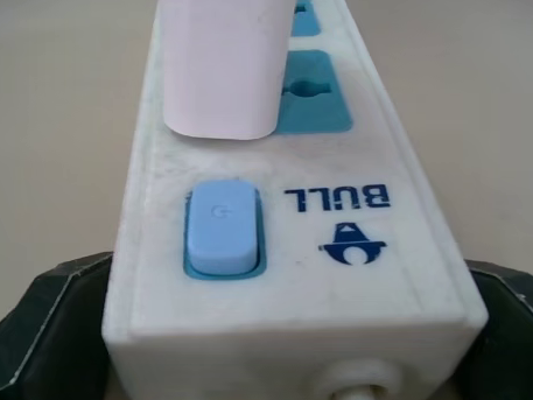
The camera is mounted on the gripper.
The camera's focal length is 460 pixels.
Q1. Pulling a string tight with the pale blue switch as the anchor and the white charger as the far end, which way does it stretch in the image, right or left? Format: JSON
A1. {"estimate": "right"}

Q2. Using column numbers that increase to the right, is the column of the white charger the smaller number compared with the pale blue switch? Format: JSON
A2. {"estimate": "no"}

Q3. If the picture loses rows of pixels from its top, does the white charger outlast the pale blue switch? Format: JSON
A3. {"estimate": "yes"}

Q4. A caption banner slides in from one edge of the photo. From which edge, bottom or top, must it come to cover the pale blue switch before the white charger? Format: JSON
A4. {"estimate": "top"}

